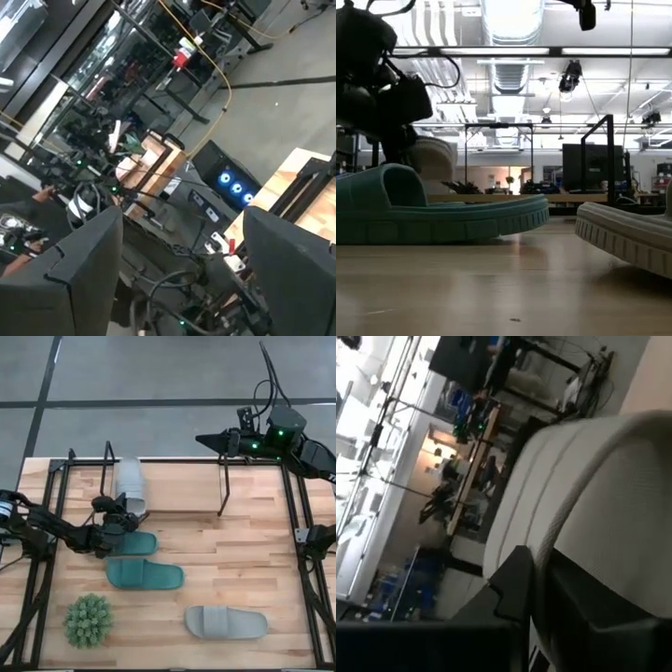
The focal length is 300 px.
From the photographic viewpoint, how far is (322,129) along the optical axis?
2174 millimetres

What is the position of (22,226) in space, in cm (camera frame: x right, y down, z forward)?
(-84.3, 33.8, 173.8)

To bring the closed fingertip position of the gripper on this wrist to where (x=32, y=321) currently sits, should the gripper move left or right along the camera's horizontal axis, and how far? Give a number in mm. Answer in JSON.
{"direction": "left", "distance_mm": 27}

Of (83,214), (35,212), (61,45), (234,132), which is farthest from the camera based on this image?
(61,45)

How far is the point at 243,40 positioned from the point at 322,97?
262.6 centimetres

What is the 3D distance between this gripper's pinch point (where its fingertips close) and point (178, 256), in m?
0.594

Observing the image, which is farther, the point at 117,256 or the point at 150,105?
the point at 150,105

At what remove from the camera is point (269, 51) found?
3968mm

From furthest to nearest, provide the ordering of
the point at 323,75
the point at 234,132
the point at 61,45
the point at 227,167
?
1. the point at 61,45
2. the point at 234,132
3. the point at 323,75
4. the point at 227,167

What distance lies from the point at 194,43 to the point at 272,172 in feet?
8.080

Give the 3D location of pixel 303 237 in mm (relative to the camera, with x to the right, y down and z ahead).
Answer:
(36, 18, 81)

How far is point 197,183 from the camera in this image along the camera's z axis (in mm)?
2022

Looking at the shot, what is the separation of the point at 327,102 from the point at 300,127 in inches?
10.32

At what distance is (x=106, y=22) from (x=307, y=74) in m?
2.991

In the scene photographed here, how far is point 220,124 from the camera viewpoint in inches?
147.97

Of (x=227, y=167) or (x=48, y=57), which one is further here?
(x=48, y=57)

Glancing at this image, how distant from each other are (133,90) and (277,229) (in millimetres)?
4789

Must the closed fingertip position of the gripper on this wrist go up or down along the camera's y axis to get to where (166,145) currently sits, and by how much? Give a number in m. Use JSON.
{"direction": "up", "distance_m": 0.157}

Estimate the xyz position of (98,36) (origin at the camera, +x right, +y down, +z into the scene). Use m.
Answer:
(-1.033, -1.943, 4.440)

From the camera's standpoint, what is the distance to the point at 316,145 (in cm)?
209.8

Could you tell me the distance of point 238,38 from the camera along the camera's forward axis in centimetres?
460.1

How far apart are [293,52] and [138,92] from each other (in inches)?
89.17

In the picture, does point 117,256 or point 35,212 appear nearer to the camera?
point 117,256

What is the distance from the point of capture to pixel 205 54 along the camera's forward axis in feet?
13.983

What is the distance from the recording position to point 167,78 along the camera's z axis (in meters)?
4.258

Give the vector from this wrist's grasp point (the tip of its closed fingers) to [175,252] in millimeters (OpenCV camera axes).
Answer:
(7, 168, 560)

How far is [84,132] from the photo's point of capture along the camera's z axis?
4654 mm
